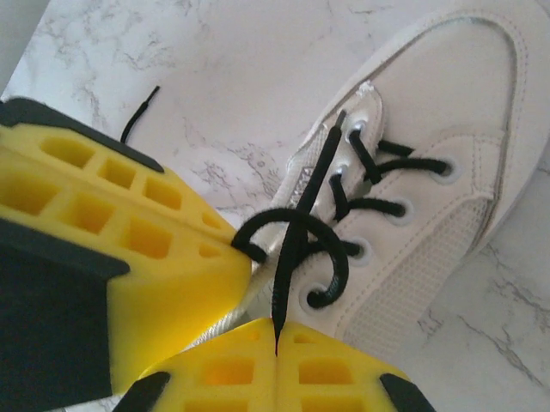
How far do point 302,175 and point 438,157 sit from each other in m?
0.051

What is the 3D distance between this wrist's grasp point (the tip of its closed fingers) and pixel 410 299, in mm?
44

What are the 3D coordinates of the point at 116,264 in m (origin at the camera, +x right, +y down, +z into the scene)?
(-0.029, 0.010, 0.061)

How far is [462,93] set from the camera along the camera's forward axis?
0.114m

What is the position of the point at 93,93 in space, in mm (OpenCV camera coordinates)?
(-180, -114, 333)

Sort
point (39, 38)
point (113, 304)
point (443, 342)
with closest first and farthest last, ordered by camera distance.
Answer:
point (113, 304), point (443, 342), point (39, 38)

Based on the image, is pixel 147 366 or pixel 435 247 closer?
pixel 147 366

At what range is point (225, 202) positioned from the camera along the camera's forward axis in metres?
0.218

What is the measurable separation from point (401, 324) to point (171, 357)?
7.1 centimetres

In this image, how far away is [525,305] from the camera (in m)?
0.132

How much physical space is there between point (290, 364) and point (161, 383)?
0.025 metres

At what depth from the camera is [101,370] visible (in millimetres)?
69

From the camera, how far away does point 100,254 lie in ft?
0.199

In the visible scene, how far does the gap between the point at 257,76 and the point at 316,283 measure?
173 mm

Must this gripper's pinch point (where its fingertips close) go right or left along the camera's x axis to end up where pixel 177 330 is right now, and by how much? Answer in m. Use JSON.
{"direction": "left", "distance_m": 0.022}

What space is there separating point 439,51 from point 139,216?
118 mm

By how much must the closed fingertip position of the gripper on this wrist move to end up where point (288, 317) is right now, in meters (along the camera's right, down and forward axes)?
(0.003, -0.006, 0.001)

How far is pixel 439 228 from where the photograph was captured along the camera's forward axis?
0.103 m

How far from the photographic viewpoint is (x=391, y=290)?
0.102 meters

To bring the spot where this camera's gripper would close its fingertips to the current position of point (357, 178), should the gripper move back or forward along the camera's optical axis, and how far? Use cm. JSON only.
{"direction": "forward", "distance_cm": 2.1}

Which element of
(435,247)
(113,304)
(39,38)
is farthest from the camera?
(39,38)

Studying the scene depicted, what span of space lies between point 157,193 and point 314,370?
5.9 cm

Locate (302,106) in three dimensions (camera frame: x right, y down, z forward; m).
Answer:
(0.017, -0.062, 0.204)

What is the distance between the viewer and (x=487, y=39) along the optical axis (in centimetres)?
11.5

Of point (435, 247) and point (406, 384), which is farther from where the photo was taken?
point (435, 247)

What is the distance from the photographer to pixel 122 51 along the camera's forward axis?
0.323 metres

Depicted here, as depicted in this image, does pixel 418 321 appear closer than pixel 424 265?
No
